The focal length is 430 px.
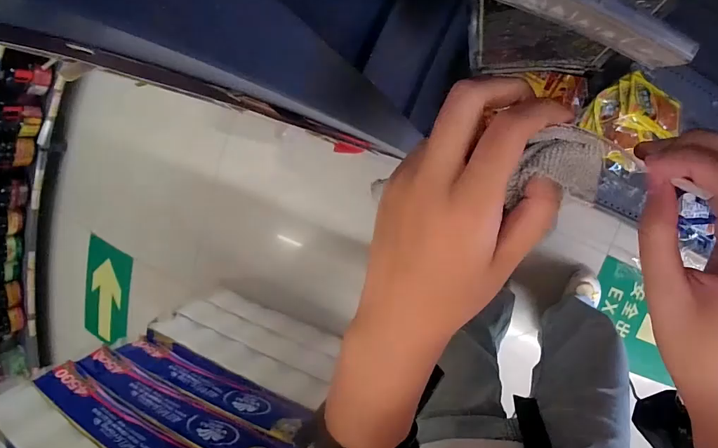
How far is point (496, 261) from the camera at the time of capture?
175 millimetres

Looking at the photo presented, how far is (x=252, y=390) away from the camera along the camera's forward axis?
2.937 feet

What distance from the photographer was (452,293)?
0.580 ft

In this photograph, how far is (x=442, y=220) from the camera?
162 millimetres

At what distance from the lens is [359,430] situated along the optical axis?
0.207m

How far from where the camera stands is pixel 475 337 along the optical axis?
2.583 feet

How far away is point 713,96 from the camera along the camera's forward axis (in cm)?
76.1
